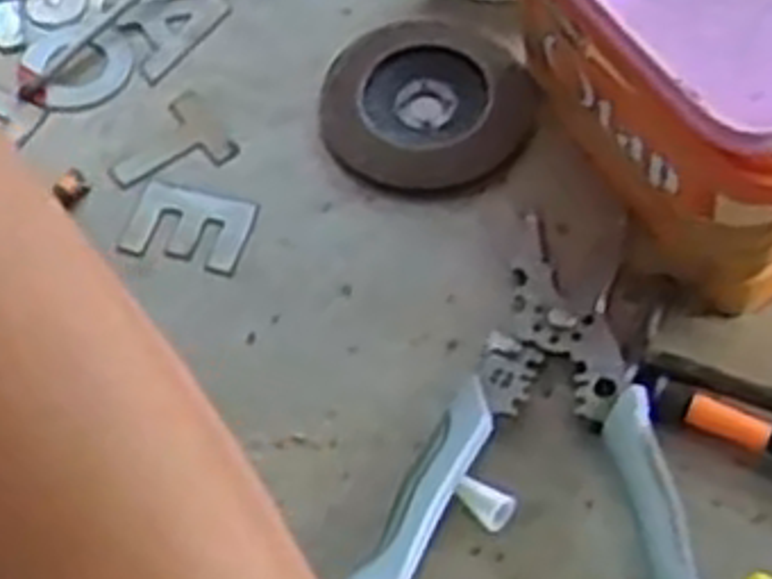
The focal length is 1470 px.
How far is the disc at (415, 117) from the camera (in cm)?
66.6
